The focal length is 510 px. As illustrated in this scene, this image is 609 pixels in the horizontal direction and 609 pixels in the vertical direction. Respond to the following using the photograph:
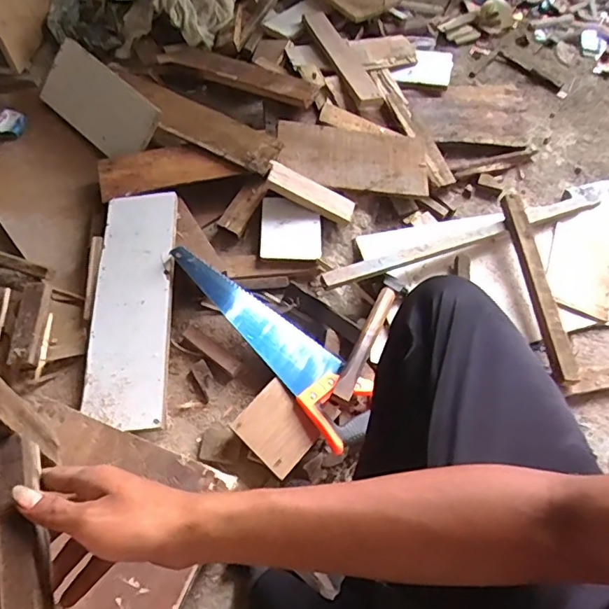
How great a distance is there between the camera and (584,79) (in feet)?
4.075

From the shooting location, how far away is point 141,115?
0.932m

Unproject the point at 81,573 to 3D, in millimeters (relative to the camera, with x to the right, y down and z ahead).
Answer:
(-169, 204, 390)

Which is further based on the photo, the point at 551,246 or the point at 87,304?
the point at 551,246

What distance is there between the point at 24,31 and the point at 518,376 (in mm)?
1170

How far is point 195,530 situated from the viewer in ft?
1.141

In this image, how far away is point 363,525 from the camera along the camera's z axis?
1.152ft

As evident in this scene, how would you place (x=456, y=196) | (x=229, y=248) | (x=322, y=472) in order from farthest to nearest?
(x=456, y=196) > (x=229, y=248) > (x=322, y=472)

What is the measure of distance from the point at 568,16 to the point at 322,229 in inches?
39.55

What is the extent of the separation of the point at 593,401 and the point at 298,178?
613mm

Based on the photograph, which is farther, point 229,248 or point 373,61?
point 373,61

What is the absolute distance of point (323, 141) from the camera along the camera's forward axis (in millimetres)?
949

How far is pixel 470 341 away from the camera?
20.93 inches

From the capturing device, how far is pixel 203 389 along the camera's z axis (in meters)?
0.774

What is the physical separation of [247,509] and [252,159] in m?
0.698

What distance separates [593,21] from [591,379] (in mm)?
1073

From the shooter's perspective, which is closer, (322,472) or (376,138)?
(322,472)

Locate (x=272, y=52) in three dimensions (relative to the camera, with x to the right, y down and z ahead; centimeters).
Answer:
(-7.0, -55.2, 112.8)

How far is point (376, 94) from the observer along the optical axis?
40.90 inches

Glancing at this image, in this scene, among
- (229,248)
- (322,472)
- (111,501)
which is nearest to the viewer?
(111,501)

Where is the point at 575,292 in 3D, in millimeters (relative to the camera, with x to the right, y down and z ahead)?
(479, -20, 910)

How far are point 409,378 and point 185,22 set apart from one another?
0.956 m

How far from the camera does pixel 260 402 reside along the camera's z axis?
73.6 centimetres
